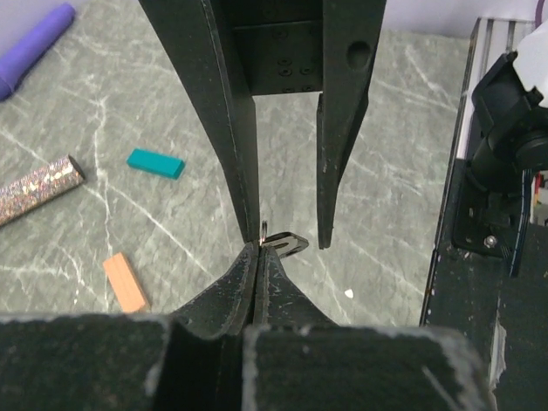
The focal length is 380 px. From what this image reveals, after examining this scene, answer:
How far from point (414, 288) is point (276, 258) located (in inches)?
12.03

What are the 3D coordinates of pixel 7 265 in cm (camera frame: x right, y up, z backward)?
(-32.7, -7.4, -46.0)

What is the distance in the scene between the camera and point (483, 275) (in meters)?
0.38

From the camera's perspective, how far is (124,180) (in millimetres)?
503

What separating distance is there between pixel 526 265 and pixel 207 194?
0.36m

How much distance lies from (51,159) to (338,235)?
41.9cm

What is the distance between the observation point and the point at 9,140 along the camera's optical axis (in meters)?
0.57

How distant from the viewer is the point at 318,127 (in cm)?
14.2

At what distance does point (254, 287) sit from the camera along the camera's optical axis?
0.10 metres

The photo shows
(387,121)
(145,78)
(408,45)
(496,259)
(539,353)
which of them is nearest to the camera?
(539,353)

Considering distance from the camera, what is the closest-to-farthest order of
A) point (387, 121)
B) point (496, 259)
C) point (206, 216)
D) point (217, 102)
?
point (217, 102) → point (496, 259) → point (206, 216) → point (387, 121)

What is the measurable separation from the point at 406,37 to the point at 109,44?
497mm

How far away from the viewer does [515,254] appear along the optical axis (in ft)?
1.21

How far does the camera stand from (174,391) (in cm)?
3.9

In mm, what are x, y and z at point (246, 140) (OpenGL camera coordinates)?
(-11, 27, -154)

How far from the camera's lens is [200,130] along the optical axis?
53.0cm

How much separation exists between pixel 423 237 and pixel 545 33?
215mm

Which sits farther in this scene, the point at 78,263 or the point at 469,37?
the point at 469,37

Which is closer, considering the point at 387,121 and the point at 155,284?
the point at 155,284

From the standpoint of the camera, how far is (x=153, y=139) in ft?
1.75

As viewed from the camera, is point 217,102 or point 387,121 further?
point 387,121

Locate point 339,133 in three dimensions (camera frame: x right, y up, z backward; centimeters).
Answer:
(2.4, 2.6, -13.9)

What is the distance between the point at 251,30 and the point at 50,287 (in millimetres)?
420
